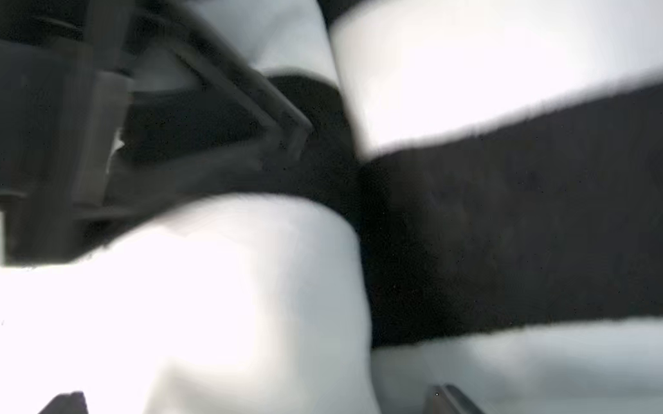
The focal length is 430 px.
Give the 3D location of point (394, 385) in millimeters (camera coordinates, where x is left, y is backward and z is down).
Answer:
(-18, -149, 51)

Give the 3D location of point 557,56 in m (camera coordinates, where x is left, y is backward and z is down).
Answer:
(-0.072, -0.156, -0.047)

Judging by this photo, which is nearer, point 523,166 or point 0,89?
point 0,89

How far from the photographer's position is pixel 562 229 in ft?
0.48

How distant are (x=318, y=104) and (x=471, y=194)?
0.06 metres

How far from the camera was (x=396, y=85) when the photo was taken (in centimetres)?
17.1

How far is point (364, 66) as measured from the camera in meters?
0.18

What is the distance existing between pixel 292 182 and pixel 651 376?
0.10 meters

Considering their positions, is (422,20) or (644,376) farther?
(422,20)

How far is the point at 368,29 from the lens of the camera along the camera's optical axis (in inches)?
7.25

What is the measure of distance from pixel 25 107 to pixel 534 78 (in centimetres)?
15.1

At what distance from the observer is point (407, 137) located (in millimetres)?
165

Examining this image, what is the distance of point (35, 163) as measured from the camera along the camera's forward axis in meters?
0.08

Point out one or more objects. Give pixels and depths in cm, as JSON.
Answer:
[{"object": "pillowcase", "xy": [556, 26], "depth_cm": 15.8}]

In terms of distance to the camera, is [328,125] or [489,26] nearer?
[328,125]

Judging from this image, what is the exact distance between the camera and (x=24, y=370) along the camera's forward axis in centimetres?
20.6

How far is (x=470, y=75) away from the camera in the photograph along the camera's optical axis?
0.536 ft
